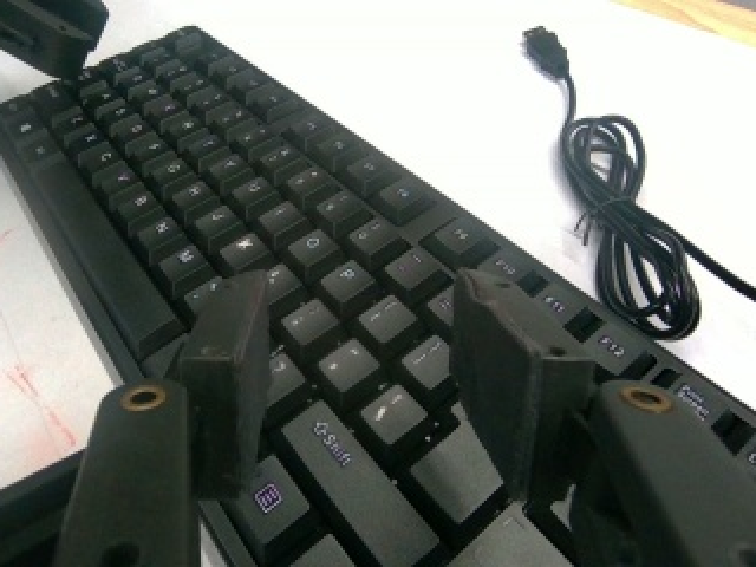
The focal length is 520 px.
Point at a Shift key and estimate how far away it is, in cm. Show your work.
Pixel: (388, 537)
Opposite edges: (330, 519), (383, 476)
Apparent span = sqrt((383 - 330)^2 + (519 - 476)^2) = 68 px
Actual span ≈ 1.6 cm
Depth = focal length * actual span / apparent span = 520 * 1.6 / 68 = 12.2 cm
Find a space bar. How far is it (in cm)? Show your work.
Pixel: (145, 317)
Opposite edges: (83, 270), (124, 242)
Apparent span = sqrt((124 - 83)^2 + (270 - 242)^2) = 50 px
Actual span ≈ 1.7 cm
Depth = focal length * actual span / apparent span = 520 * 1.7 / 50 = 17.7 cm
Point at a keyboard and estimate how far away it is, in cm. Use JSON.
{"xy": [192, 180], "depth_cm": 20.5}
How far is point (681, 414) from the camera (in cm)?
6.4
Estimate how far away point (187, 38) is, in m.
0.286
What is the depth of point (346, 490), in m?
0.125
